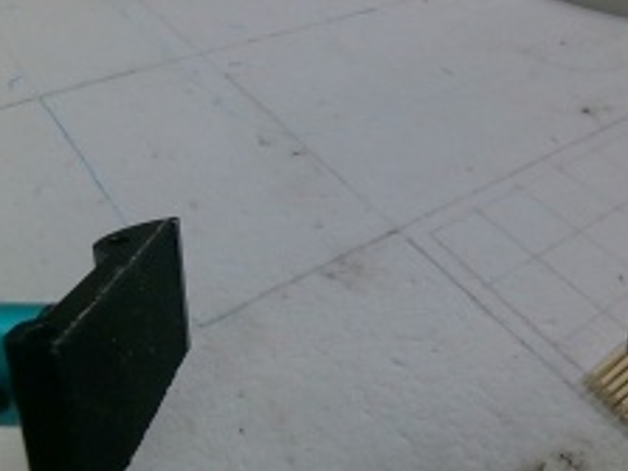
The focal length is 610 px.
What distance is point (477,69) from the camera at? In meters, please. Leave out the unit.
0.253
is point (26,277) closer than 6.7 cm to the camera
nope
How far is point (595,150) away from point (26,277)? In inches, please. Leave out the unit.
7.3
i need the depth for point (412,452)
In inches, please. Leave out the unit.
5.1
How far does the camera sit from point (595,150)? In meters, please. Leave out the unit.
0.212
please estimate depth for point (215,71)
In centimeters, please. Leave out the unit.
24.4
